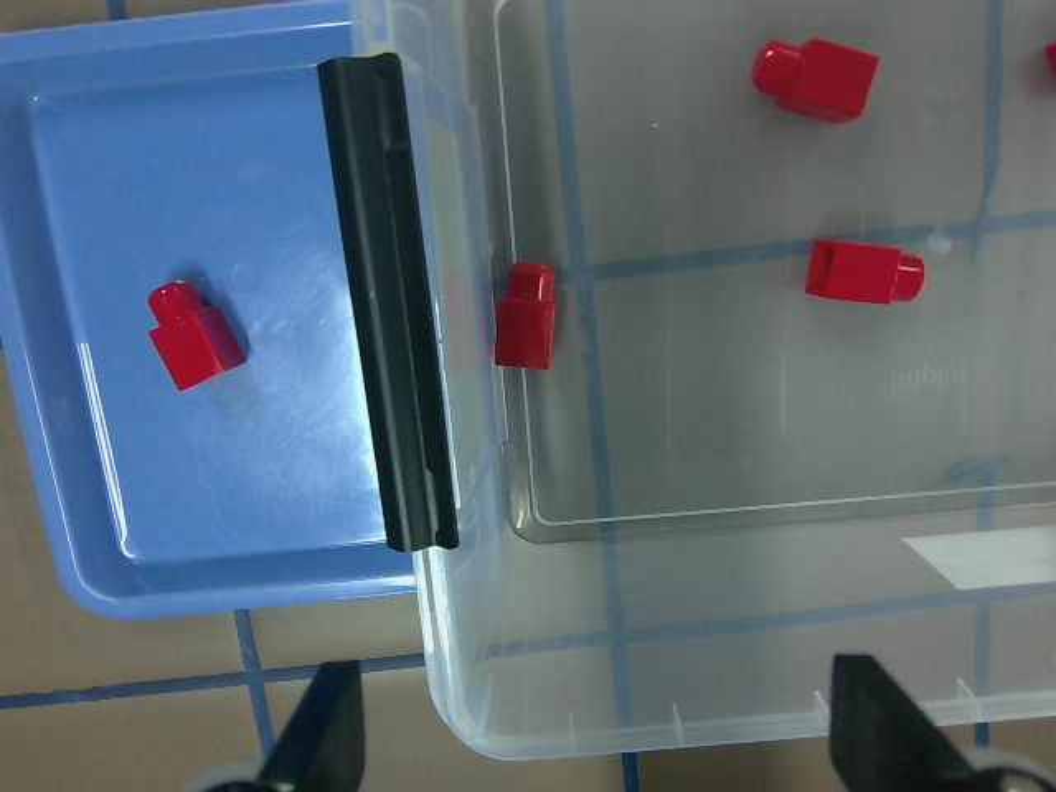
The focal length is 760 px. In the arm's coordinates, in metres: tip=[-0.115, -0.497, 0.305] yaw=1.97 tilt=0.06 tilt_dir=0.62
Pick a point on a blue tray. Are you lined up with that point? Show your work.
Blue tray: at (162, 141)
Going straight down, the gripper lands at: (550, 410)
Offset right in the image ≈ -0.213 m
Offset up in the image ≈ 0.159 m
Image right, in the arm's axes = (cos(yaw), sin(yaw)) = (cos(1.97), sin(1.97)) = (-0.389, 0.921)
Image up, in the arm's axes = (-sin(yaw), cos(yaw)) = (-0.921, -0.389)
Move = offset right × image right + offset up × image up = -0.213 × (-0.389, 0.921) + 0.159 × (-0.921, -0.389) = (-0.064, -0.258) m
Goal = tip + move = (-0.115, -0.497) + (-0.064, -0.258) = (-0.179, -0.755) m
Length of the move = √((-0.064)² + (-0.258)²) = 0.266 m
Lined up (within 0.02 m)? 0.266 ≥ 0.02, so no
